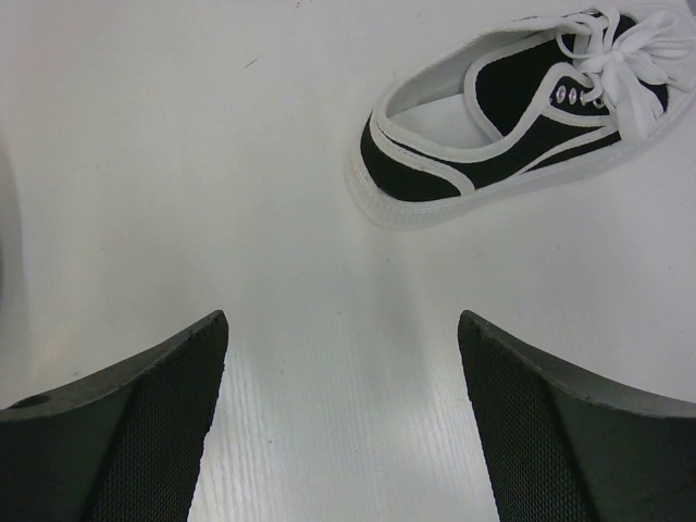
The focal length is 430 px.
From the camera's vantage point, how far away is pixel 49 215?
308 millimetres

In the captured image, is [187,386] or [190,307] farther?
[190,307]

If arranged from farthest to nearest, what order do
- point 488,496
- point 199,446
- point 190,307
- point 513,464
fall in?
point 190,307 > point 488,496 > point 199,446 > point 513,464

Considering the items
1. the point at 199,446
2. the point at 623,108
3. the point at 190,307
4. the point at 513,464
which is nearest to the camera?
the point at 513,464

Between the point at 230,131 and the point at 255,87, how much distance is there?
3.9 centimetres

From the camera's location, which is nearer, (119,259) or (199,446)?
(199,446)

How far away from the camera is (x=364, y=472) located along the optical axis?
262 mm

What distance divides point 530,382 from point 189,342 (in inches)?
3.35

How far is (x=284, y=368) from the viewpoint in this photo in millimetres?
277

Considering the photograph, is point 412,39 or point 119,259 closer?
point 119,259

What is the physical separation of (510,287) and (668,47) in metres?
0.173

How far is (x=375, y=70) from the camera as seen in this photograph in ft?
1.040

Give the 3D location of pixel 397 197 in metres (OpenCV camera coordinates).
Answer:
(0.030, -0.038, 0.246)

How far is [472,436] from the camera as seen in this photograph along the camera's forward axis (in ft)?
0.862

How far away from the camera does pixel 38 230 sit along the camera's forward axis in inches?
12.06

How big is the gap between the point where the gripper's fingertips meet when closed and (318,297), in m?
0.137

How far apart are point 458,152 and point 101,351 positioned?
261 mm

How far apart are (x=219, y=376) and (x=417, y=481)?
0.177 meters

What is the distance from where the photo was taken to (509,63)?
249mm

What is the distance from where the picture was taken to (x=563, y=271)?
0.917 feet

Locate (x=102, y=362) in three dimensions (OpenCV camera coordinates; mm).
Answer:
(-164, 68, 284)

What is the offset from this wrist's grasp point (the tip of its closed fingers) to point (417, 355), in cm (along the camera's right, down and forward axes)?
(4.8, 3.9, 12.5)

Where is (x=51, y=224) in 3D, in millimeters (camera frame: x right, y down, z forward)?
(-215, -28, 307)

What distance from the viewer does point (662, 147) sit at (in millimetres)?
294

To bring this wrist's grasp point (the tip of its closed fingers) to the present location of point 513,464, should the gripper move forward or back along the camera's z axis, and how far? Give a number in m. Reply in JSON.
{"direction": "back", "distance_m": 0.049}

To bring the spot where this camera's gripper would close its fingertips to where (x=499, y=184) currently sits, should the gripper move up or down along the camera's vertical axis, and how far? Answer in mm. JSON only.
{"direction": "up", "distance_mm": 67}

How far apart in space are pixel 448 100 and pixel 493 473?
21.7cm
